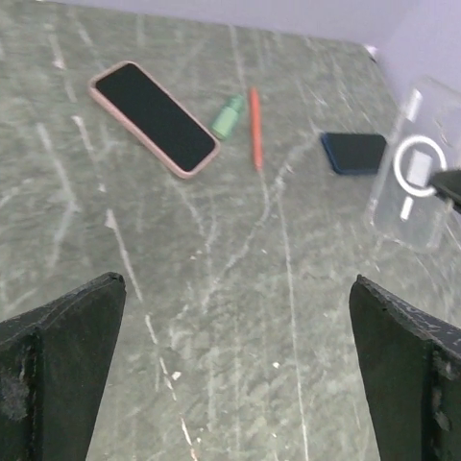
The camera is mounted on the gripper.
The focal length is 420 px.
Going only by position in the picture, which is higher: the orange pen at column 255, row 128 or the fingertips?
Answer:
In the picture, the orange pen at column 255, row 128 appears higher than the fingertips.
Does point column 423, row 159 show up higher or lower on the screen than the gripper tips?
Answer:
Point column 423, row 159 is higher in the picture.
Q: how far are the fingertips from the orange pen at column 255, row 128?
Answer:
About 44.2 centimeters straight-line.
